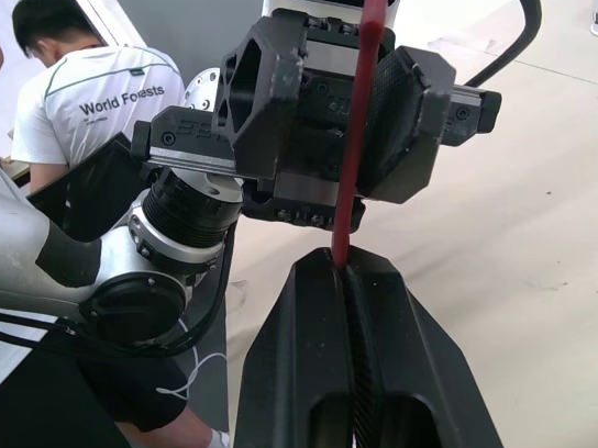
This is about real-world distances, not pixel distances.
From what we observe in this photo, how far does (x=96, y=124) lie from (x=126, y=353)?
2.694ft

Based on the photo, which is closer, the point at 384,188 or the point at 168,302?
the point at 384,188

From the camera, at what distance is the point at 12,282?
25.1 cm

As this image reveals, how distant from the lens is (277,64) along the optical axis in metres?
0.072

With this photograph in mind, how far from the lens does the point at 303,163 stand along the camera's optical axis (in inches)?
4.79

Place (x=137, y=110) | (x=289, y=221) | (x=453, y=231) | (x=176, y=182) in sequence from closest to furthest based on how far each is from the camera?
(x=289, y=221), (x=176, y=182), (x=453, y=231), (x=137, y=110)

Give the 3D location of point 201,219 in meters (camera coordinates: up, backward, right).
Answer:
(0.003, -0.268, -0.061)

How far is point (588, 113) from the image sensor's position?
0.370 m

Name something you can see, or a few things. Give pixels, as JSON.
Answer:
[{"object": "red band", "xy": [358, 108]}]

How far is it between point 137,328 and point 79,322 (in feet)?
0.129

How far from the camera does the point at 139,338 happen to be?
0.996 ft

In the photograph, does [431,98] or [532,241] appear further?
[532,241]

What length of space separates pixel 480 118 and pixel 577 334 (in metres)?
0.174

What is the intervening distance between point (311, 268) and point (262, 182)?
4.6 centimetres

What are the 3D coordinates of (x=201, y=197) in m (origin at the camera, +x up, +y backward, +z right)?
(0.016, -0.257, -0.058)

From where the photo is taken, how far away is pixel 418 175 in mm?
87

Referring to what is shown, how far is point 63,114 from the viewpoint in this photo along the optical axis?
3.162ft

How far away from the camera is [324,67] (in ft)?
0.370
